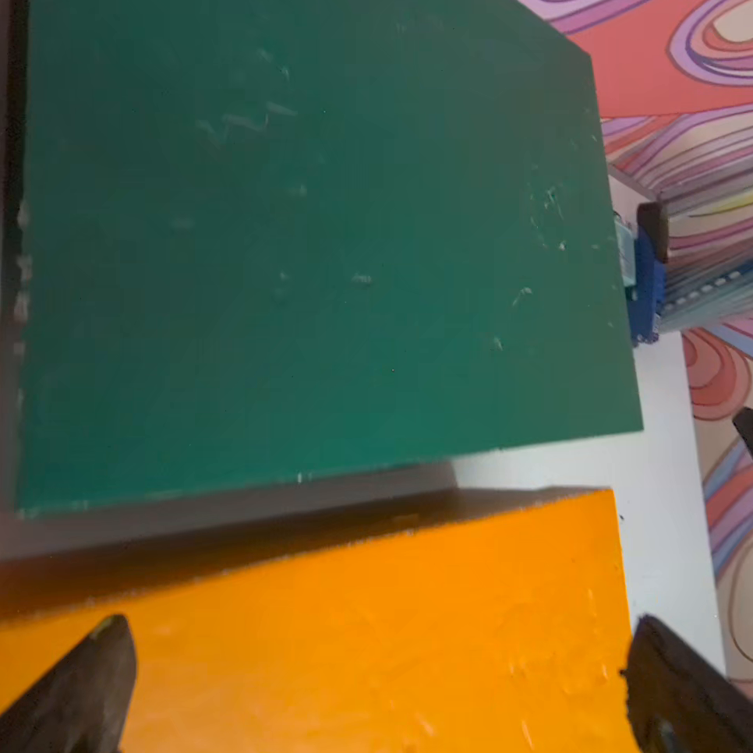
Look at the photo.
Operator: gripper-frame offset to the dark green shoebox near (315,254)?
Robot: left 2.1 cm, up 3.0 cm and forward 12.5 cm
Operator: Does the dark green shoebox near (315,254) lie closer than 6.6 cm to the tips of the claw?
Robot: no
